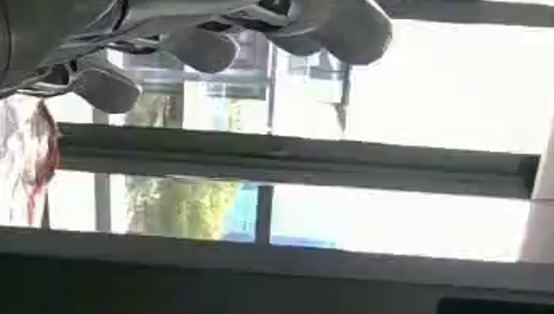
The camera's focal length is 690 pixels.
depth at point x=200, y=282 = 0.318 meters
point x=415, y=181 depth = 1.378 meters
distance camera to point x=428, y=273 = 0.328 meters
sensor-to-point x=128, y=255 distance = 0.319 meters
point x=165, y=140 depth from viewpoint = 1.393 meters
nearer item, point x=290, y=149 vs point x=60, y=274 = Point x=60, y=274
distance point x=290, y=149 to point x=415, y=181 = 0.254 meters
